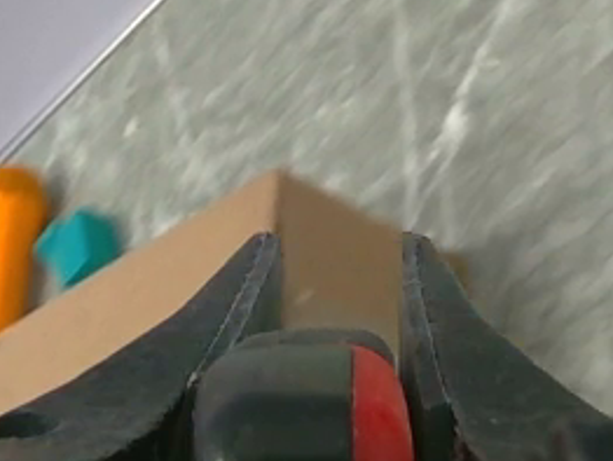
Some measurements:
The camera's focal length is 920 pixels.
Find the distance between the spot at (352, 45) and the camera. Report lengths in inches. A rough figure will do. 19
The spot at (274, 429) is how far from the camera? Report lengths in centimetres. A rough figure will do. 8
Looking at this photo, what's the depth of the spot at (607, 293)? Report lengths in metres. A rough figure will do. 0.33
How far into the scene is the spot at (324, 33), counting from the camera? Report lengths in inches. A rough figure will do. 20
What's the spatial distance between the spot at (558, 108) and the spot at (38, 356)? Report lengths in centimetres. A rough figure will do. 24
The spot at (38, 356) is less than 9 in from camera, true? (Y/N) N
